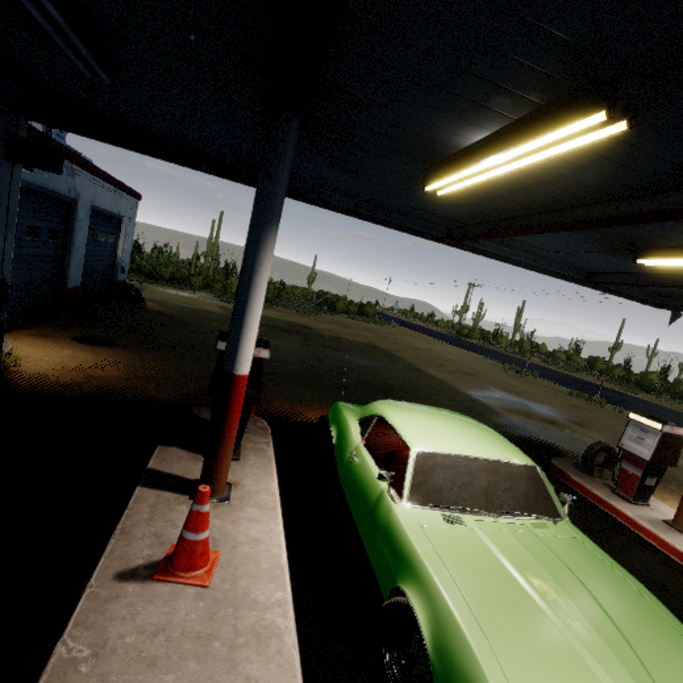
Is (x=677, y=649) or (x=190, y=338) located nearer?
(x=677, y=649)

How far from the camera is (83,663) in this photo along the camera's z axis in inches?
97.6

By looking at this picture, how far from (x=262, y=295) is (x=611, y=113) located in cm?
311

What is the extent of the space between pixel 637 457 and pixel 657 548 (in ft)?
5.03

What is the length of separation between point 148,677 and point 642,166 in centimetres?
527

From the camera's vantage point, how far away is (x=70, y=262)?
12.0 meters

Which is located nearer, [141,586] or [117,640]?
[117,640]

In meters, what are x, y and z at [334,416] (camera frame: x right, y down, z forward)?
(-0.08, 1.05, 5.82)

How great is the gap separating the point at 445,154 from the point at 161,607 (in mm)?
4839

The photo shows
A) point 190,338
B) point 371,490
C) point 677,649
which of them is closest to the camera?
point 677,649

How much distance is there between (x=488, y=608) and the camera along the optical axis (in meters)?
2.53

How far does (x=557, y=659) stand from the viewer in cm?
228

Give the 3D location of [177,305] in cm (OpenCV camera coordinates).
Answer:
(-835, -176, 2208)

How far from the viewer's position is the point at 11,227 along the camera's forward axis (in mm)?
7105

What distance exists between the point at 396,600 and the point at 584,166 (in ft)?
13.4

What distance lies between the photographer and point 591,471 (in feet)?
26.3

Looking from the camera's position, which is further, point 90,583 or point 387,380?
point 387,380

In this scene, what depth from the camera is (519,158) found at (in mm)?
3843

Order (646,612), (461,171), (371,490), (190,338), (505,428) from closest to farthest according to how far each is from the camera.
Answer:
(646,612)
(371,490)
(461,171)
(505,428)
(190,338)

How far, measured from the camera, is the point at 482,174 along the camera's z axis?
4.51 meters

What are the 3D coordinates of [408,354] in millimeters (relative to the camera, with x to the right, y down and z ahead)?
(3787, 777, 23350)

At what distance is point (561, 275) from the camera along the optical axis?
30.2 ft

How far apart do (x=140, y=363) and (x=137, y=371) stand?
28.6 inches
